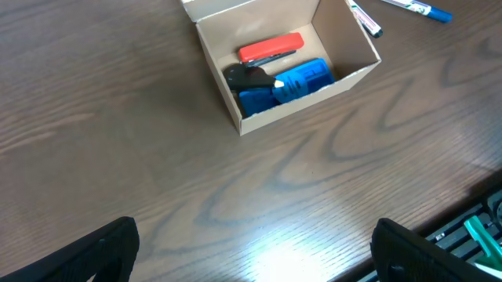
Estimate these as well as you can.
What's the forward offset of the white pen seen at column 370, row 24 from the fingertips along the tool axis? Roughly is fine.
About 39 cm
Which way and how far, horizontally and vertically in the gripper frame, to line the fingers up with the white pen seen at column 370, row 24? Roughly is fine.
Right by 19 cm, up by 6 cm
